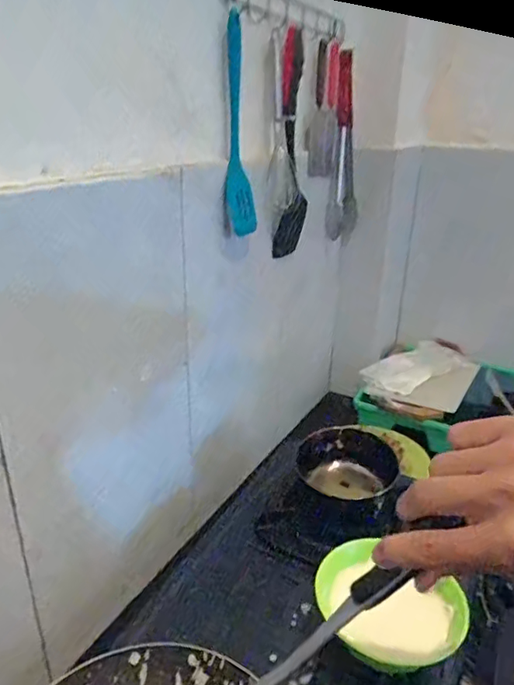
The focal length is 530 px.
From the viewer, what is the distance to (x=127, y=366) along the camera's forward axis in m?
0.70

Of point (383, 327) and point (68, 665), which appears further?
point (383, 327)

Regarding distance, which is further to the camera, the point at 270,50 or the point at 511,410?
the point at 511,410

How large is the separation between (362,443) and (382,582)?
474 mm

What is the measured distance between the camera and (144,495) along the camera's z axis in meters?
0.75

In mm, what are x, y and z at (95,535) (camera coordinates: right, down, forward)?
(-207, 246, 677)

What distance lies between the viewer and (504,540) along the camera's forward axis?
0.27m

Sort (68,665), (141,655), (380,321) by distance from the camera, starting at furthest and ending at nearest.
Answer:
1. (380,321)
2. (68,665)
3. (141,655)

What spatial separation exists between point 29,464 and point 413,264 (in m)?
1.04

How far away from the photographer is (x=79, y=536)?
0.66 m

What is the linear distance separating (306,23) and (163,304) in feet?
1.75

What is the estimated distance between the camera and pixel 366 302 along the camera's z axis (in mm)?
1388

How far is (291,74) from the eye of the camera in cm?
83.3

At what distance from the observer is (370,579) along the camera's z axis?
340 mm

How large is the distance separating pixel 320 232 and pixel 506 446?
2.870 ft

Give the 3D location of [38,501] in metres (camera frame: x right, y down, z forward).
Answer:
(-0.237, 0.172, 0.574)

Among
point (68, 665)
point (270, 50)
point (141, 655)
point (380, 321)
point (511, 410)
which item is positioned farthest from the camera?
point (380, 321)

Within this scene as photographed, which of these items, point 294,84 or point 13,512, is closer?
point 13,512

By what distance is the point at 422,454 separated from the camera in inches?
42.77

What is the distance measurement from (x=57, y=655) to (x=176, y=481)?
0.26 metres

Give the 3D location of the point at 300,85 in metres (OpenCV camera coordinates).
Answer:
(0.071, -0.421, 0.868)

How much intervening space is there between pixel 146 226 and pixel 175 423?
0.29m

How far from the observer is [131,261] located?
0.66m
